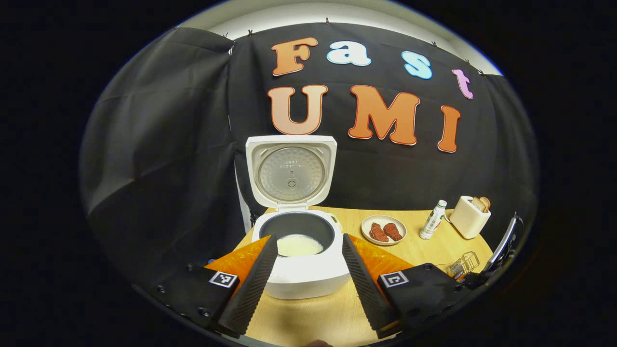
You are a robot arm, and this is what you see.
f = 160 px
**How much distance separates the camera from point column 283, row 203?**
48.5 cm.

**How far off is point column 323, row 232 from point column 283, row 203?**
16.4 cm.

**please estimate depth for point column 304, row 182**
45.4 cm.

**How far back from the lens is point column 342, row 127?**
70.5 cm.

**is point column 323, row 232 nearer to camera compared to point column 185, row 238
(yes/no)**
Yes.

**How far back from the lens is point column 368, row 153?**
70.8 cm.

